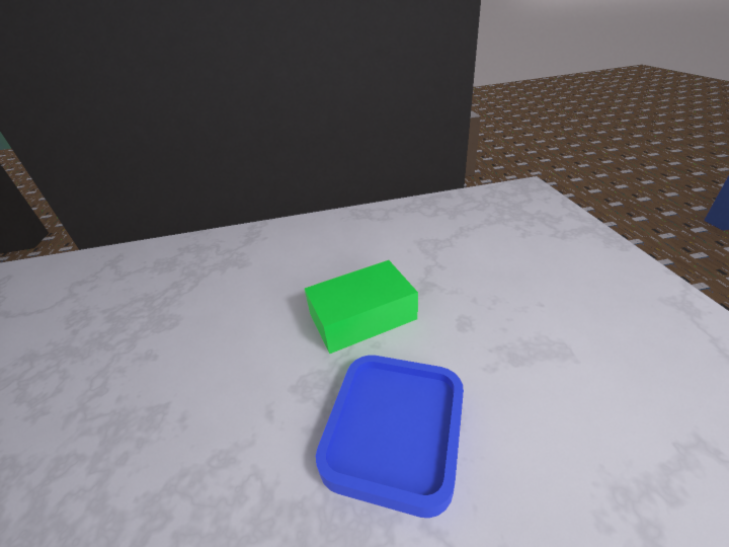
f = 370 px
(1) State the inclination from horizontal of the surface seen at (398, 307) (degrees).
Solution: 90
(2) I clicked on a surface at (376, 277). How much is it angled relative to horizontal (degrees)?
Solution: 0
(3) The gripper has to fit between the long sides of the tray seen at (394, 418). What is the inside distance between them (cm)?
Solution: 7.6
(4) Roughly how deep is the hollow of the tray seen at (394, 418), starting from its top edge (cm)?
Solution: 0.8
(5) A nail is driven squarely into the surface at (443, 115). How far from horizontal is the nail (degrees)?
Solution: 0
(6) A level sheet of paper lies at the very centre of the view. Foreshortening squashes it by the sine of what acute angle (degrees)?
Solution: 38
